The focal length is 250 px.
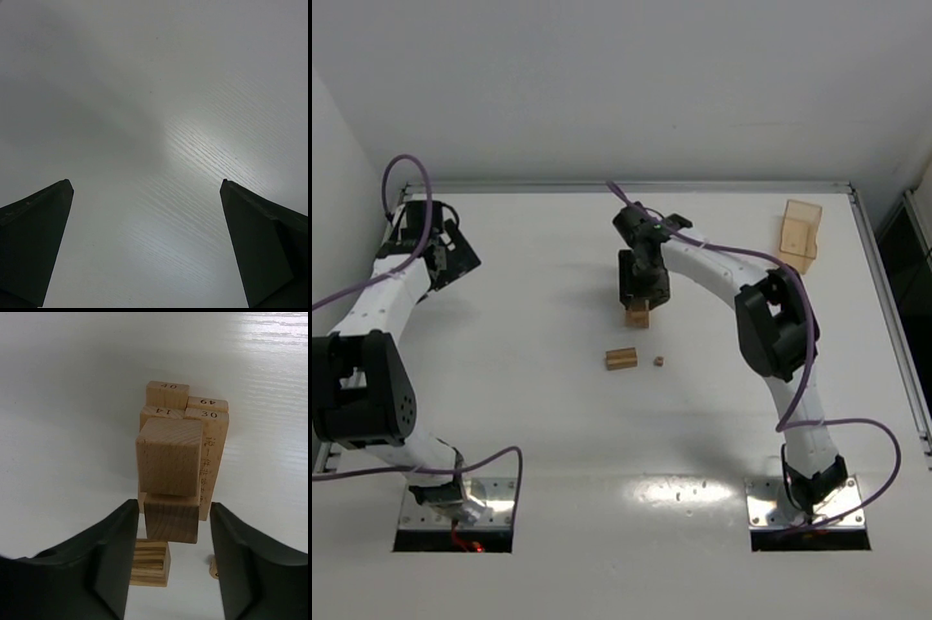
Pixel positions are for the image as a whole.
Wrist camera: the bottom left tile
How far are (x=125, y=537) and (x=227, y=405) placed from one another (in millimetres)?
95

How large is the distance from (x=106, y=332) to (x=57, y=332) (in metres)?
0.030

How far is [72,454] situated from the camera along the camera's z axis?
7.83 inches

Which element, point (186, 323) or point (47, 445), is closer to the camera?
point (186, 323)

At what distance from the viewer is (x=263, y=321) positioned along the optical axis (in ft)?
0.421

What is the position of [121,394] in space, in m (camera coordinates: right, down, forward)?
(-0.021, -0.046, 0.166)

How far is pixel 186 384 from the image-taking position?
154 millimetres

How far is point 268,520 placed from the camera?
0.643 ft

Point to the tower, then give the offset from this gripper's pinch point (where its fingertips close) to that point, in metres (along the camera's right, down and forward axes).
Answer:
(182, 440), offset (0.002, -0.035, -0.033)

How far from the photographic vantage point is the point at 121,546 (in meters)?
0.103

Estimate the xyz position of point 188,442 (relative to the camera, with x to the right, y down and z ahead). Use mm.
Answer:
(16, -11, 113)

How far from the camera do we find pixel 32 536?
263 millimetres

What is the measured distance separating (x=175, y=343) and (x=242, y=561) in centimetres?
12.2

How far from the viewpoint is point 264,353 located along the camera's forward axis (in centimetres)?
13.6

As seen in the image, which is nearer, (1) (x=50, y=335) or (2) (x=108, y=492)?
(1) (x=50, y=335)

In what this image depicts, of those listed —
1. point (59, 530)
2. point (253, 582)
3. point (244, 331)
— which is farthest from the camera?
point (59, 530)

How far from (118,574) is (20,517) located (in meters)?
0.190

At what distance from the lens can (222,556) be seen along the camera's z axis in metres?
0.104
